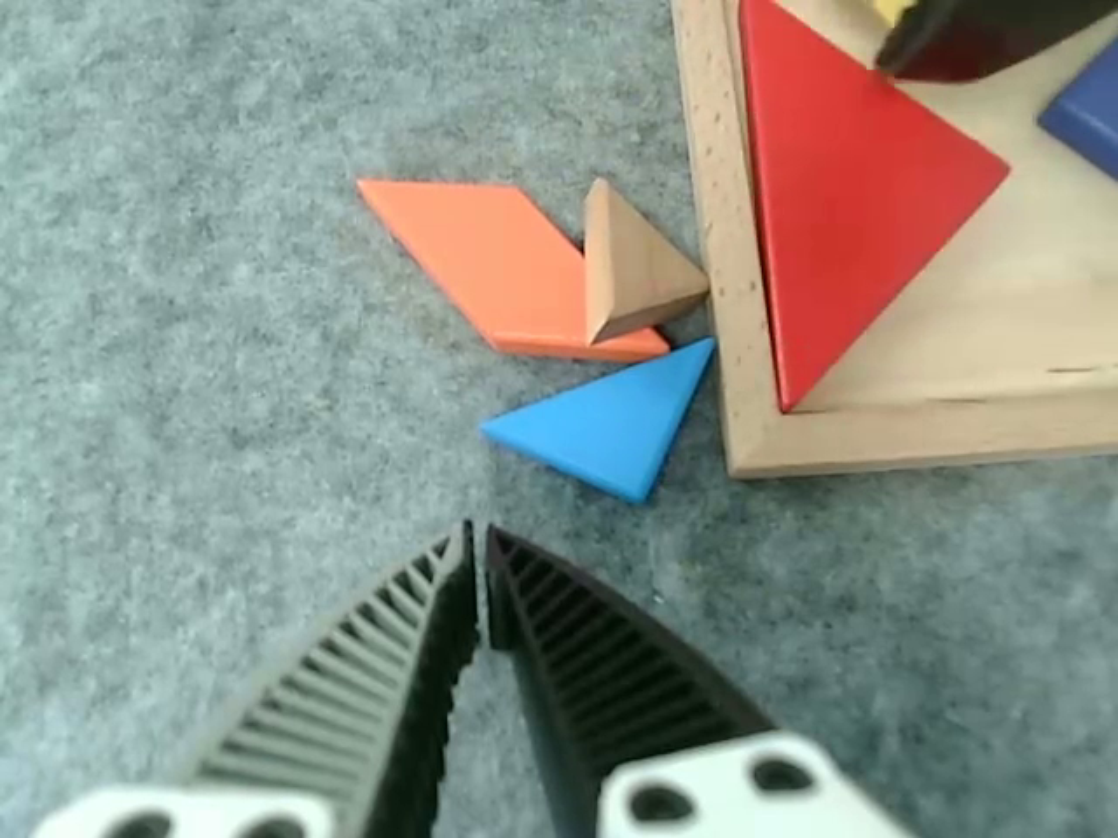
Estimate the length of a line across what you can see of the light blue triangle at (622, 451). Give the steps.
Real size ≈ 2.5 cm
Endpoints: (594, 378), (641, 501)
Apparent size = √((641 - 594)² + (501 - 378)²) = 132 px
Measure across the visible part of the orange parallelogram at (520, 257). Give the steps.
Real size ≈ 2.6 cm
Endpoints: (463, 314), (554, 225)
Apparent size = √((554 - 463)² + (314 - 225)²) = 127 px
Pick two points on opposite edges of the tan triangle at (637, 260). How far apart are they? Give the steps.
Real size ≈ 2.0 cm
Endpoints: (586, 262), (689, 259)
Apparent size = √((689 - 586)² + (262 - 259)²) = 103 px
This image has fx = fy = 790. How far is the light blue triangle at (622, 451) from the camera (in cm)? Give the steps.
Depth = focal length · real size / apparent size = 790 · 2.5 / 132 = 15.0 cm
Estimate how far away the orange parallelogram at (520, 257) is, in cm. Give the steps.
Depth = focal length · real size / apparent size = 790 · 2.6 / 127 = 16.2 cm
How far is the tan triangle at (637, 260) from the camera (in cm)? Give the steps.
Depth = focal length · real size / apparent size = 790 · 2.0 / 103 = 15.3 cm
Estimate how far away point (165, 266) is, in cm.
17.5
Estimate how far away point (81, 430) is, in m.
0.167
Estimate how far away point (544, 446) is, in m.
0.148
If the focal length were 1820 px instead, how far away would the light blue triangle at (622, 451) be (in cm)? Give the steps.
Depth = focal length · real size / apparent size = 1820 · 2.5 / 132 = 34.5 cm
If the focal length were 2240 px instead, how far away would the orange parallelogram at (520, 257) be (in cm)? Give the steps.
Depth = focal length · real size / apparent size = 2240 · 2.6 / 127 = 45.9 cm
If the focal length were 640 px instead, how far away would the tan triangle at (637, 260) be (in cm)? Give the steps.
Depth = focal length · real size / apparent size = 640 · 2.0 / 103 = 12.4 cm
